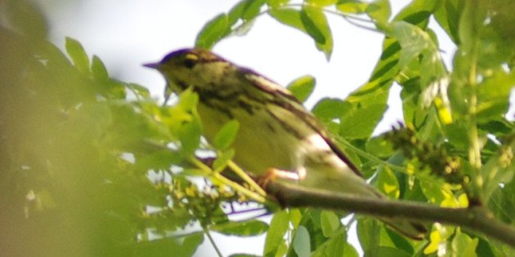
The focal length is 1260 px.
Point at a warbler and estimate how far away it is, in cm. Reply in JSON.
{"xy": [266, 126], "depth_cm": 51.6}
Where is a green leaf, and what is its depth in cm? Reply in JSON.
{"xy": [241, 228], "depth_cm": 45.1}
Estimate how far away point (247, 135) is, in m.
0.51
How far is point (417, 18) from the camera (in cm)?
47.2
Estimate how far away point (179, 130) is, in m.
0.36
